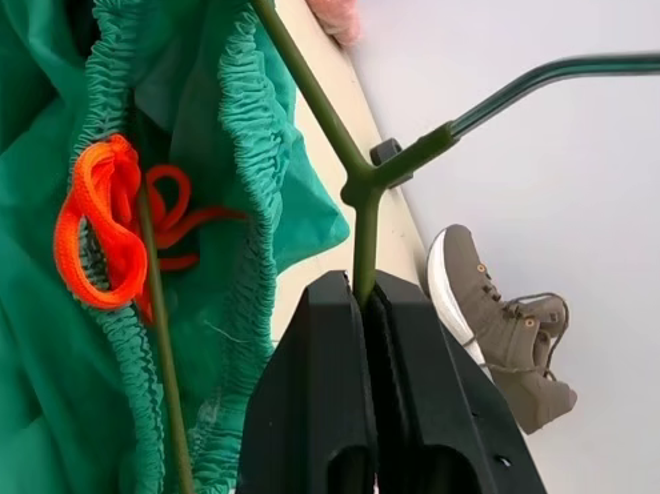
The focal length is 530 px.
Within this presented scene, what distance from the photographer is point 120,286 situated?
5.04 inches

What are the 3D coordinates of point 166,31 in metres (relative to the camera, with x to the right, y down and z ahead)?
(-0.043, -0.056, 0.133)

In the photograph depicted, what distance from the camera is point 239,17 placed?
124mm

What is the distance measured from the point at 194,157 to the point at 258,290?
0.148 ft

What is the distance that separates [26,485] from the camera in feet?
0.442

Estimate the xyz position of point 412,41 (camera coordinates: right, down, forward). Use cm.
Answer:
(12.8, -32.0, 81.7)

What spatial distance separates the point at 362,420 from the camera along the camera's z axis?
0.063m

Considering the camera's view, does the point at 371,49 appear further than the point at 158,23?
Yes

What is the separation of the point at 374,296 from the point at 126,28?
0.097 m

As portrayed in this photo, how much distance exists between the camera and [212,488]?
127 millimetres

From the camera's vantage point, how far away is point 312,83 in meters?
0.103

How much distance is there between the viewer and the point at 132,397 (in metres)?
0.130

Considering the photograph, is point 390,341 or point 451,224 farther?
point 451,224

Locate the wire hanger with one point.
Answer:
[311,83]

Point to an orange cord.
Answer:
(100, 231)

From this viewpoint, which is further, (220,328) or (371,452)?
(220,328)

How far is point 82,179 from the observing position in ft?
0.404

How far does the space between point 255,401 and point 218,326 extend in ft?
0.251
